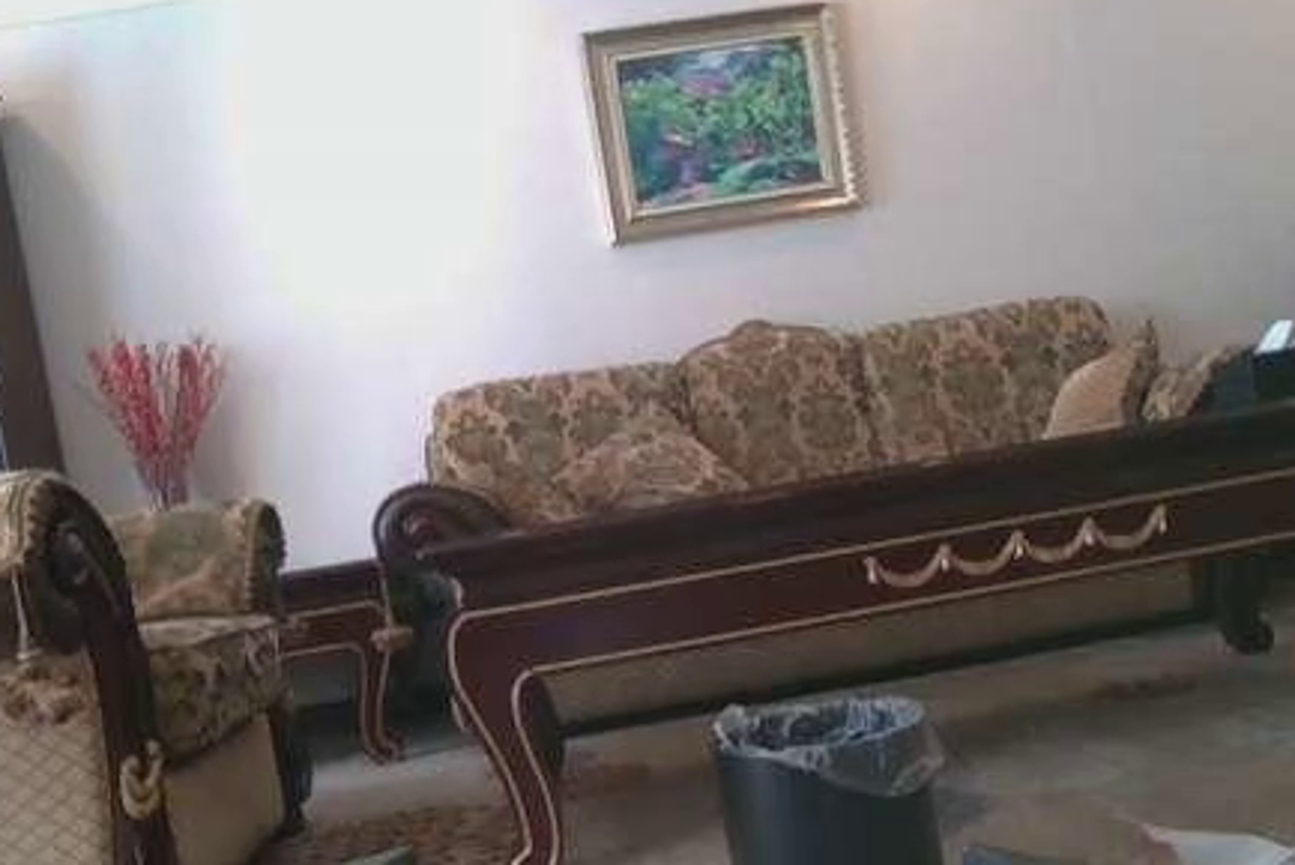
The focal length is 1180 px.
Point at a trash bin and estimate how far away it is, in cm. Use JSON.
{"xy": [823, 779], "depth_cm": 111.1}
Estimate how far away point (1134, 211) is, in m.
3.812
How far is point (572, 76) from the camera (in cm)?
366.0
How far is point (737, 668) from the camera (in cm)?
282.2
